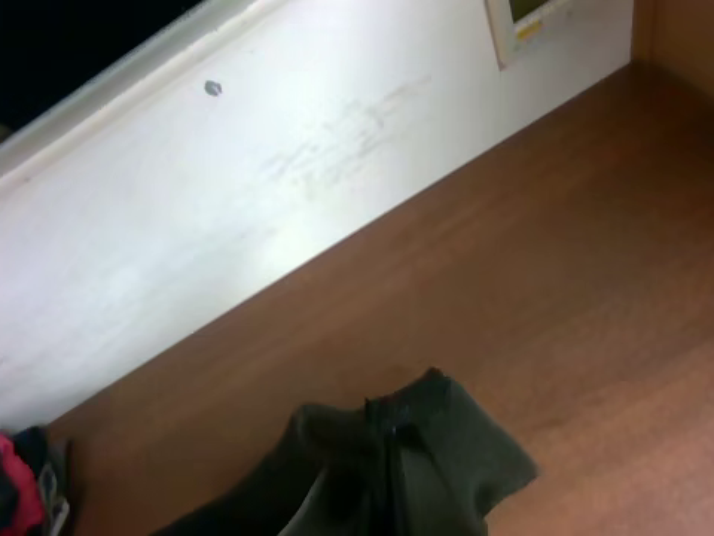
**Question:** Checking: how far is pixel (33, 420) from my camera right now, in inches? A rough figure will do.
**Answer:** Approx. 34 in.

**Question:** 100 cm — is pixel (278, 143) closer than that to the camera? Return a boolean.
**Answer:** True

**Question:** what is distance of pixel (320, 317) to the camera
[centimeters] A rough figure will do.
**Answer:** Approx. 76 cm.

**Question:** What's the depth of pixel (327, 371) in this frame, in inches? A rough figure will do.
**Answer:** Approx. 28 in.

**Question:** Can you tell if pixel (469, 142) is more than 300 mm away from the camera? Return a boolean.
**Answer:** True

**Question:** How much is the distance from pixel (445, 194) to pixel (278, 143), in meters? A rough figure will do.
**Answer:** Approx. 0.28 m.

